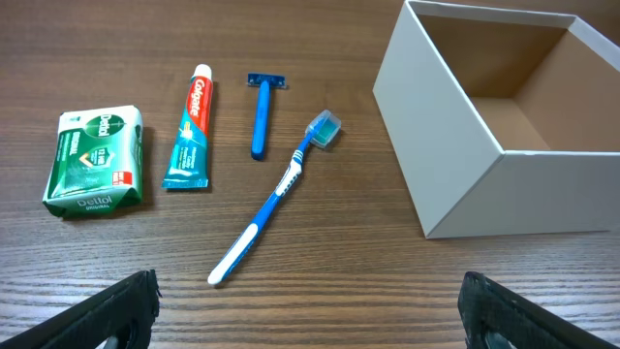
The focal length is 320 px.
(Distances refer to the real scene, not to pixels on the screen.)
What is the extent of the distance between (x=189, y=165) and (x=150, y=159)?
0.04 metres

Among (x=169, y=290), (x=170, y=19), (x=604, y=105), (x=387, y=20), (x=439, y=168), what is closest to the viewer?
(x=169, y=290)

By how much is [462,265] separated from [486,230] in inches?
1.47

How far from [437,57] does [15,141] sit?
342 millimetres

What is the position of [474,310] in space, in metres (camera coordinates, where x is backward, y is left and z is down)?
(-0.086, -0.045, 0.038)

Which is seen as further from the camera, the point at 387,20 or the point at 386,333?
the point at 387,20

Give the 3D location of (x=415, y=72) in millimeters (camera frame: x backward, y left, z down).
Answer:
(-259, -86, -85)

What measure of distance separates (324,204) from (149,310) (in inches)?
7.02

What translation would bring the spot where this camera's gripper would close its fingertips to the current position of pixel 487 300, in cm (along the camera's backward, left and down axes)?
(1.6, -4.6, -0.2)

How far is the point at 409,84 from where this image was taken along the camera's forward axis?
27.0 cm

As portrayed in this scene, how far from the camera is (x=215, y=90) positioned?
0.33 m

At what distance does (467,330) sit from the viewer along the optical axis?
0.296 ft

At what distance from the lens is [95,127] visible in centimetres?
23.9

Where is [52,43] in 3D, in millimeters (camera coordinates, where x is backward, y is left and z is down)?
(-341, 284, -145)

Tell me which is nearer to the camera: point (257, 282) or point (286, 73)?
point (257, 282)

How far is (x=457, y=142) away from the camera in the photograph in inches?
8.19

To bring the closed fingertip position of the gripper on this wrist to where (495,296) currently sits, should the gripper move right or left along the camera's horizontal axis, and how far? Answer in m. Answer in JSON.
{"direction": "right", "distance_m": 0.046}

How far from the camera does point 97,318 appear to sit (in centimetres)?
6.9

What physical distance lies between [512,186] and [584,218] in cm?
11.6

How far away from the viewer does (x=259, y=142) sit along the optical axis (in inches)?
10.86

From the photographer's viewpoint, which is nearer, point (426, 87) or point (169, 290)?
point (169, 290)

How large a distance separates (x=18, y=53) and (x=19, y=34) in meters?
0.04

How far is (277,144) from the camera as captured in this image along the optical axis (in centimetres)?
29.2

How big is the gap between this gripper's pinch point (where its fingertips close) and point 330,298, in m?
0.13

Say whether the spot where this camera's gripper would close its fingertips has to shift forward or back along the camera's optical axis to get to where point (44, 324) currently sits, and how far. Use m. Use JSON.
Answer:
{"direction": "back", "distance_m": 0.033}

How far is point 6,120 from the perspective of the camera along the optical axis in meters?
0.27

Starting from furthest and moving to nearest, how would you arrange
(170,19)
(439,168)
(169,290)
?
(170,19) > (439,168) > (169,290)
